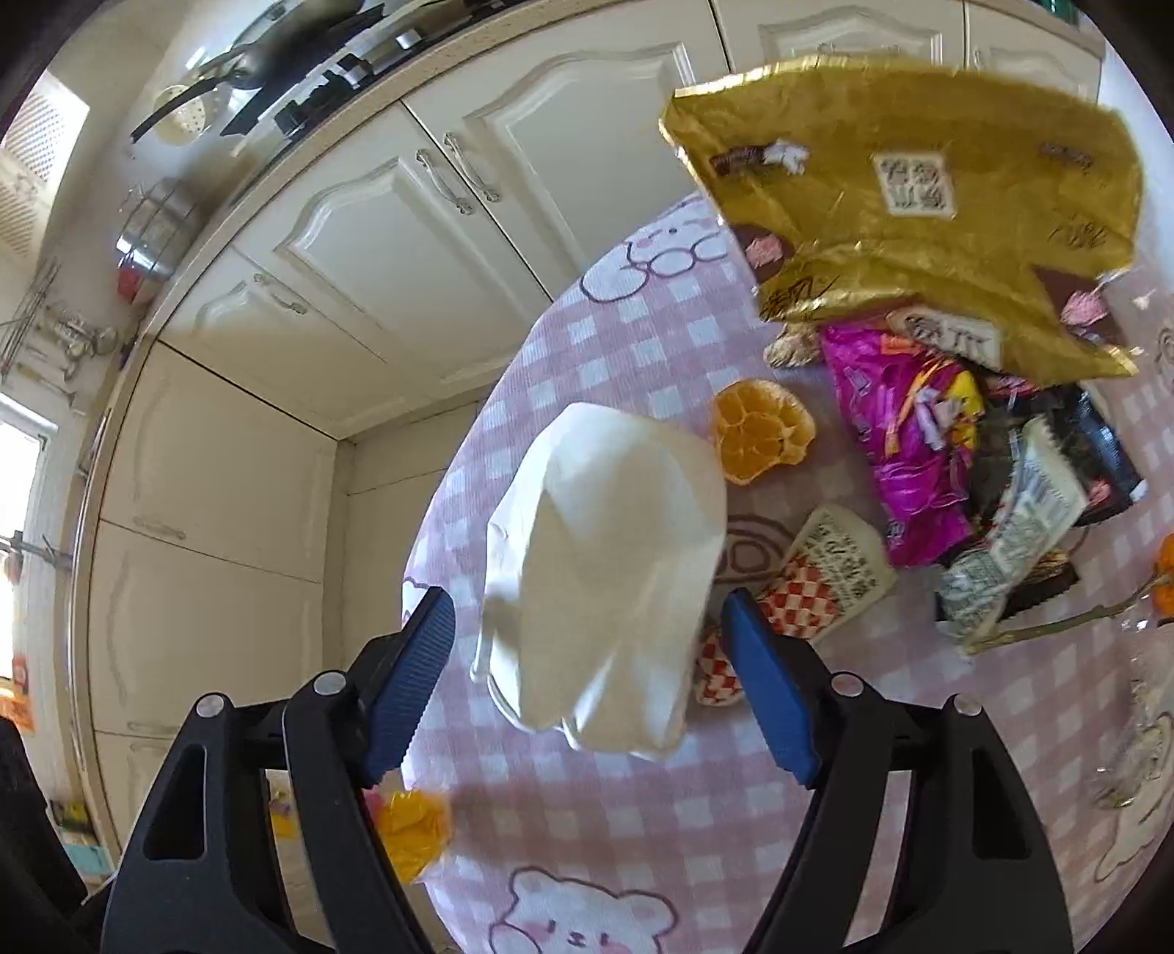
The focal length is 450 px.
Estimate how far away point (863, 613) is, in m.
0.119
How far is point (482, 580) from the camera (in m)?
0.172
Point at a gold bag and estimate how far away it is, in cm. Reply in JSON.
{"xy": [910, 199], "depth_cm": 7.4}
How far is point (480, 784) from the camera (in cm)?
14.4
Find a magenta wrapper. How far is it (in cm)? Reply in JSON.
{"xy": [910, 448], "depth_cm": 10.3}
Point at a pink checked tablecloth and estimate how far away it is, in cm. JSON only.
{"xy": [661, 830], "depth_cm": 11.7}
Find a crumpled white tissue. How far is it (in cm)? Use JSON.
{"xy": [606, 573], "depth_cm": 11.2}
